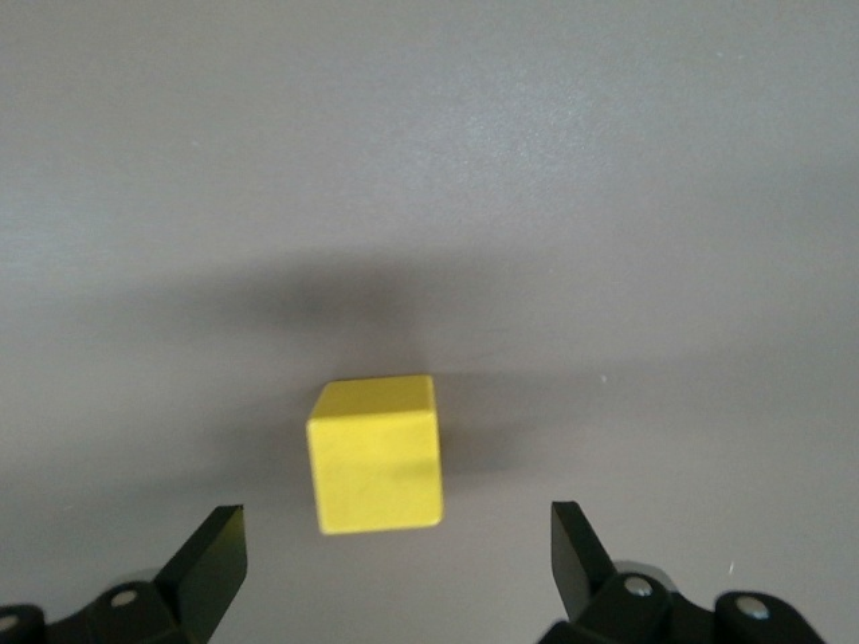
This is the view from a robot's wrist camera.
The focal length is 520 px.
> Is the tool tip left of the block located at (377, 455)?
No
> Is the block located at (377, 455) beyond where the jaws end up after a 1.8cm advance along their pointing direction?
Yes
